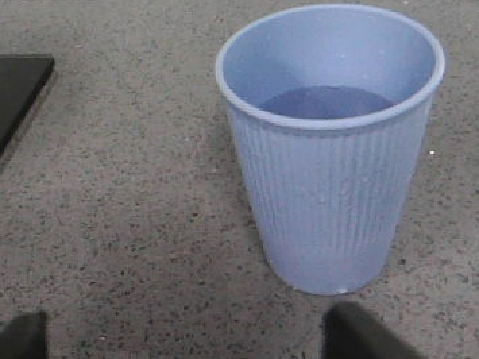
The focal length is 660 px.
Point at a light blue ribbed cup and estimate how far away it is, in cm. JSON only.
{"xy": [325, 180], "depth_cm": 23.5}
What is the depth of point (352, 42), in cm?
27.4
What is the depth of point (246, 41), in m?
0.267
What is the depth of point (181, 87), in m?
0.439
